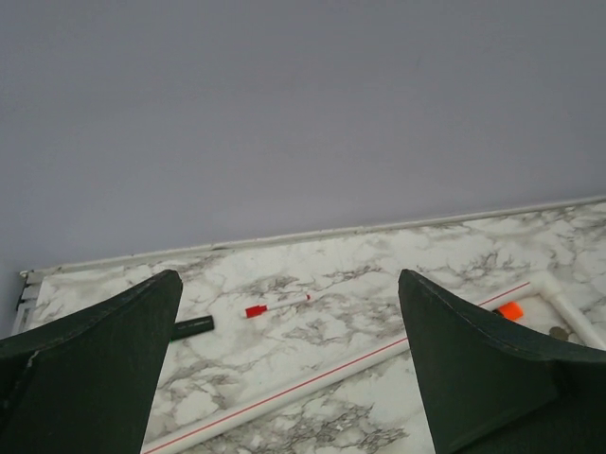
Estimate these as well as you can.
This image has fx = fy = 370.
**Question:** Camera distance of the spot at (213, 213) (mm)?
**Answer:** 606 millimeters

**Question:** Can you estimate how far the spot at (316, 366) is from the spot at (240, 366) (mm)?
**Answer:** 111 millimeters

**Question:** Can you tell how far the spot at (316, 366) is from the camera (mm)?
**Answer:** 543 millimeters

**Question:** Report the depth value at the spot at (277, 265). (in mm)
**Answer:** 641 millimeters

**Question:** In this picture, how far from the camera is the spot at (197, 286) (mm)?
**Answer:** 620 millimeters

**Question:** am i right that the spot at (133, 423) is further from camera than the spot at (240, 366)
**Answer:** no

